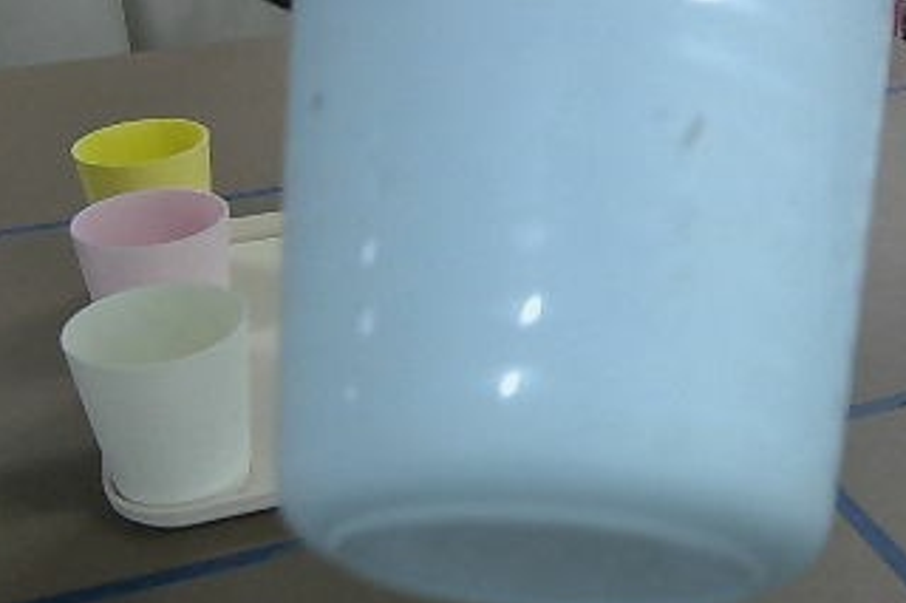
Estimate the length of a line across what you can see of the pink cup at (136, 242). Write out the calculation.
Real span: about 7.0 cm
Opposite edges: (79, 249), (228, 232)
Span in pixels = sqrt((228 - 79)^2 + (249 - 232)^2) = 150 px
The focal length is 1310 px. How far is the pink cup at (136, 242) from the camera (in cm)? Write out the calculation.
Distance = focal length * real span / span in pixels = 1310 * 7.0 / 150 = 61.1 cm
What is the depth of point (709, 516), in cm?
14.2
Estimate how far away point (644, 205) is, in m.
0.142
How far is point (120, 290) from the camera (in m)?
0.631
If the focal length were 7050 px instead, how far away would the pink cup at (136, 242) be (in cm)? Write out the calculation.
Distance = focal length * real span / span in pixels = 7050 * 7.0 / 150 = 329.0 cm
